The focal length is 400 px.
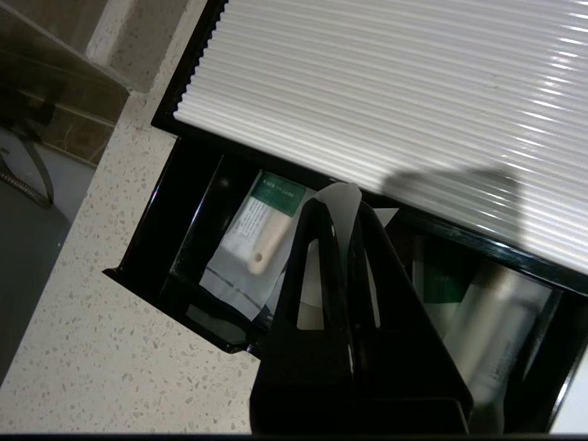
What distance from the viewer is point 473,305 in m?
0.17

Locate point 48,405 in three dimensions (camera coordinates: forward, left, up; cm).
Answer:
(28.6, 17.1, -13.0)

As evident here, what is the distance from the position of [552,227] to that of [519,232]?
0.01 meters

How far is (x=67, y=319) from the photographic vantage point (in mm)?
292

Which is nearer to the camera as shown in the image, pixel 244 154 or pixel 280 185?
pixel 244 154

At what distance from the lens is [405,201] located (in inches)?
5.77

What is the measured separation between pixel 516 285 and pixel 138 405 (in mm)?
234

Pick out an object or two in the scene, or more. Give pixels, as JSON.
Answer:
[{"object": "thin clear packet", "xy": [343, 203]}]

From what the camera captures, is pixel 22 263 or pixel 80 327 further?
pixel 22 263

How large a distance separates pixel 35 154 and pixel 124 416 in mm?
559

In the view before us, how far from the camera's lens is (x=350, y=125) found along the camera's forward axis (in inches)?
6.27

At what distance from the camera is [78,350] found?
28.4cm

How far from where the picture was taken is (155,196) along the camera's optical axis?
0.710ft

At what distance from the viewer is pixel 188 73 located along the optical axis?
0.20 m

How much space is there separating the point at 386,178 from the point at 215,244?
0.12 meters

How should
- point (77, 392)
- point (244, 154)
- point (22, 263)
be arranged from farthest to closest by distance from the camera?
point (22, 263)
point (77, 392)
point (244, 154)

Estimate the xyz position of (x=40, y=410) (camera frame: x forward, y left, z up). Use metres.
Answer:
(0.288, 0.178, -0.134)

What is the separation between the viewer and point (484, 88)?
14.4 cm
